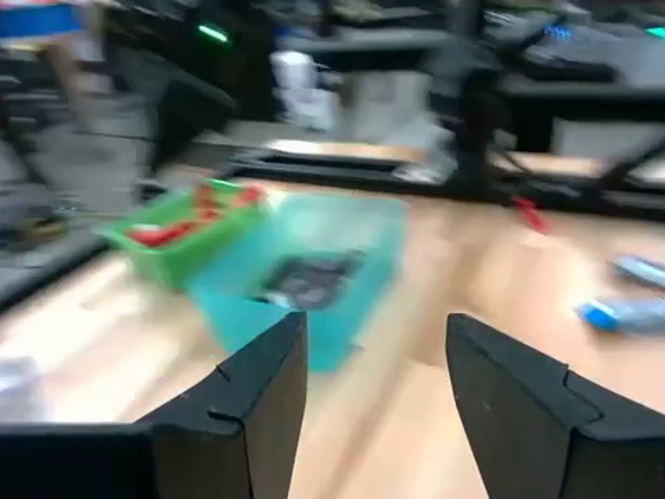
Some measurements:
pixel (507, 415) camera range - 76 mm
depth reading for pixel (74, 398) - 347 mm
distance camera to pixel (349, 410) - 306 mm
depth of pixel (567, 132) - 765 mm
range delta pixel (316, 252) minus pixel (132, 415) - 155 mm
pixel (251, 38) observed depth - 374 mm
